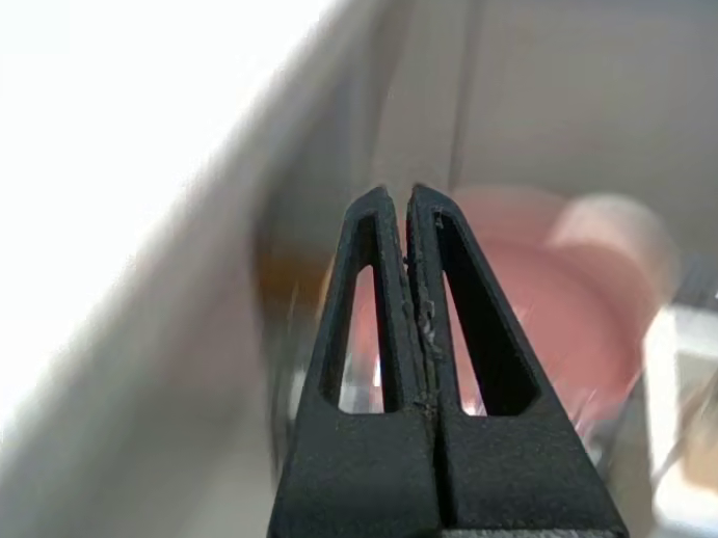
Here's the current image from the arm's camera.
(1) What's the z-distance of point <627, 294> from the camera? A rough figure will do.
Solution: 0.46 meters
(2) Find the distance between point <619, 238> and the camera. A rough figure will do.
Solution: 0.51 meters
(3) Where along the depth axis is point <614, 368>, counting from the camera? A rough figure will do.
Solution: 0.46 meters
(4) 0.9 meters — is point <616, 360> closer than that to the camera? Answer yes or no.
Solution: yes
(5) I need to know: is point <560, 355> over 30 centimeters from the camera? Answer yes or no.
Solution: yes
